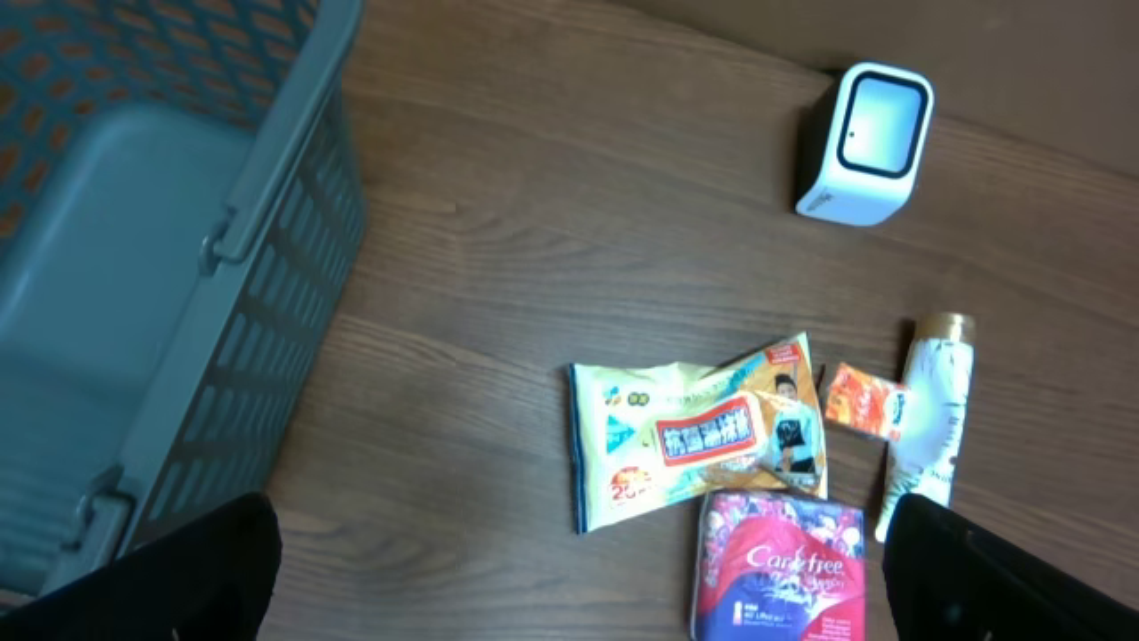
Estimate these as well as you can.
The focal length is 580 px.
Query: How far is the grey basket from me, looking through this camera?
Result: Maybe 46.2cm.
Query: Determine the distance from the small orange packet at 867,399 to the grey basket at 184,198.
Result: The distance is about 60.3cm.
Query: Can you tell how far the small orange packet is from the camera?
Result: That's 51.4cm.
